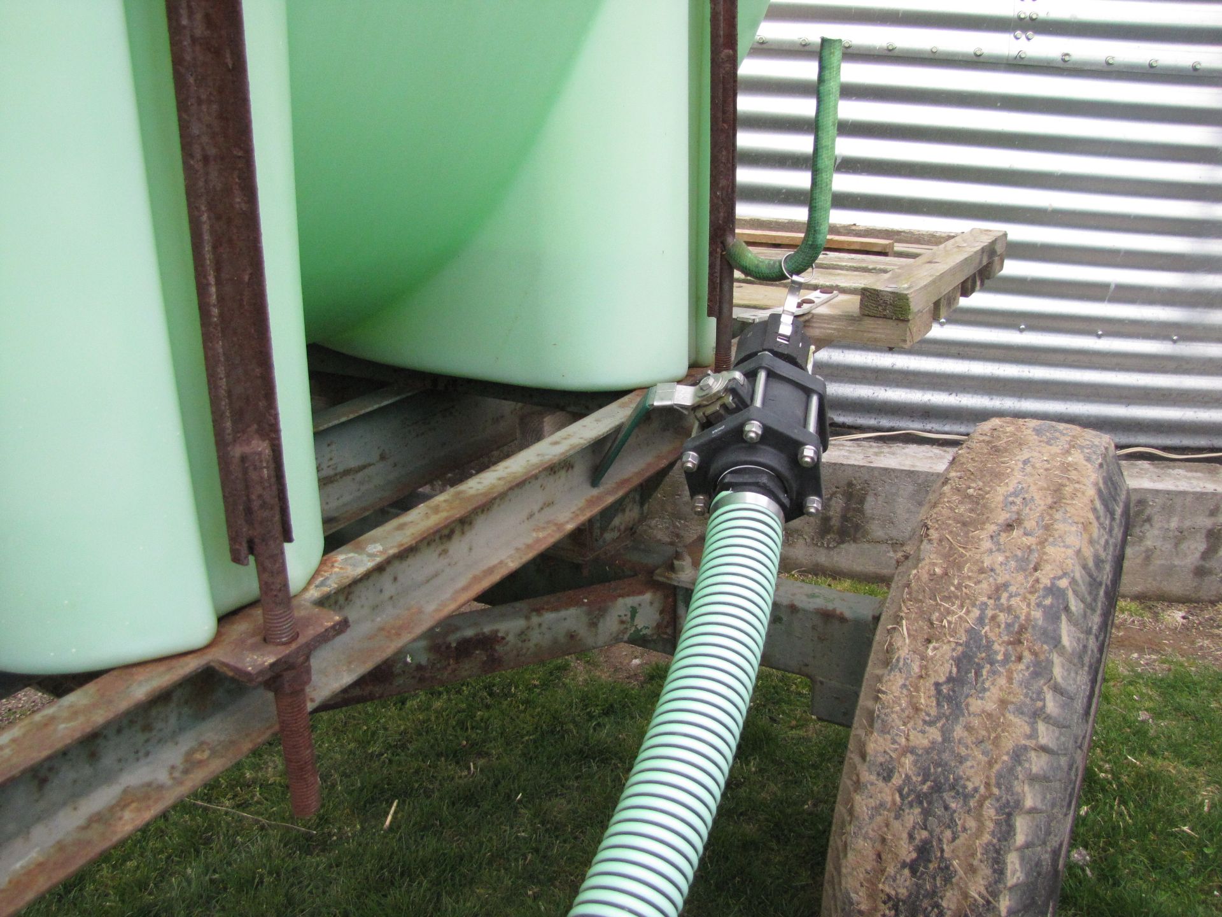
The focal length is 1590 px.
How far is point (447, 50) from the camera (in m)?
1.691
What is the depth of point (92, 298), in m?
1.321
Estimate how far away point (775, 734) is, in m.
2.613
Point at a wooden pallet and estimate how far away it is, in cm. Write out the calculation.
Position in the image: (876, 277)
Edges: (734, 283), (1001, 268)
Size in the image = sqrt((1001 - 734)^2 + (283 - 268)^2) = 267 px
True size ≈ 39.0 cm
Distance from the camera = focal length * true size / size in the image = 1590 * 39.0 / 267 = 232.2 cm
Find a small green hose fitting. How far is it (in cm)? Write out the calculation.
Position in the image: (816, 180)
Edges: (778, 277), (841, 41)
Size in the image = sqrt((841 - 778)^2 + (277 - 41)^2) = 244 px
True size ≈ 27.0 cm
Distance from the camera = focal length * true size / size in the image = 1590 * 27.0 / 244 = 175.9 cm
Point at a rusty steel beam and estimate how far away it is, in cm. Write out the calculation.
Position in the image: (520, 637)
Edges: (318, 708), (672, 596)
Size in the image = sqrt((672 - 318)^2 + (708 - 596)^2) = 371 px
True size ≈ 45.3 cm
Distance from the camera = focal length * true size / size in the image = 1590 * 45.3 / 371 = 194.1 cm
